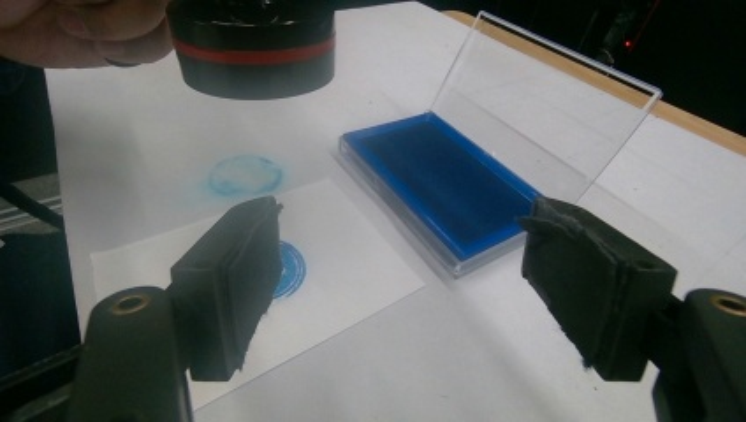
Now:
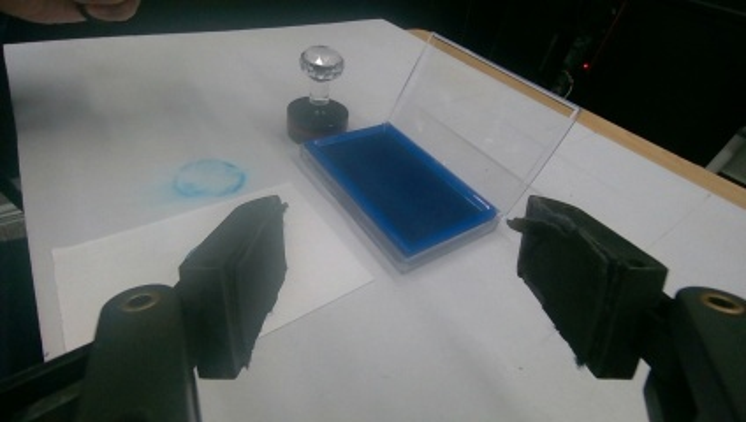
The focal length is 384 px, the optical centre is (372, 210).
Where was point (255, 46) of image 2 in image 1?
hidden
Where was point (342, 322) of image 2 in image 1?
[393, 332]
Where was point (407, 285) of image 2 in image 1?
[461, 291]
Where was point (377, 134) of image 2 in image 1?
[419, 124]
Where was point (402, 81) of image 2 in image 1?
[440, 67]
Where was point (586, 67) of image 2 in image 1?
[628, 45]
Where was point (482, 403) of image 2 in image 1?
out of view
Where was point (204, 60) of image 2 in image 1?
hidden
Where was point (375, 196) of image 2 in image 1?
[422, 192]
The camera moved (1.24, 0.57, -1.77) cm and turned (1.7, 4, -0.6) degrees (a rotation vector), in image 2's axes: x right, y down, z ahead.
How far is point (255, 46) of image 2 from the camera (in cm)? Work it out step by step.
In image 1: hidden, so can't triangulate
Estimated depth ≈ 47.6 cm
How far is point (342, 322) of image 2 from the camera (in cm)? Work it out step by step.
In image 1: (393, 332)
Lens distortion: small
With the camera's turn undone = (393, 332) rotated by (-1.7, -4, 0.6) degrees = (365, 345)
Shift in x = 365 − 342 = 23 px
Pixels from centre = 365 − 372 = -7 px
Depth = (focal length × move right − pixels from centre × move ahead) / shift = (384 × 1.24 − (-7) × (-1.77)) / 23 = (476.16 − 12.39) / 23 = 463.77 / 23 = 20.2 cm
